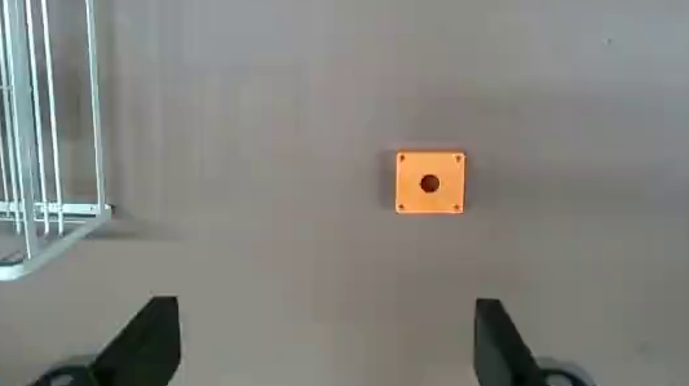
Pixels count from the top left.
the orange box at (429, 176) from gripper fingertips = 17.2 in.
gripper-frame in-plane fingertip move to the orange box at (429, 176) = 3.4 in right and 1.6 in down.
